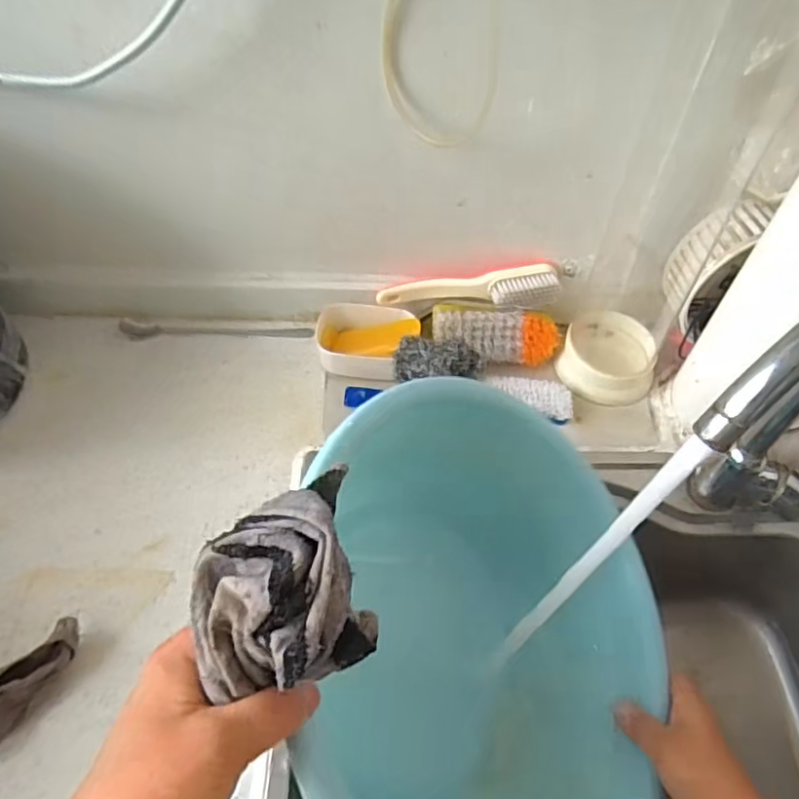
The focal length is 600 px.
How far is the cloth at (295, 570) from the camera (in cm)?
24.5
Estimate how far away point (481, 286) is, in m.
0.64
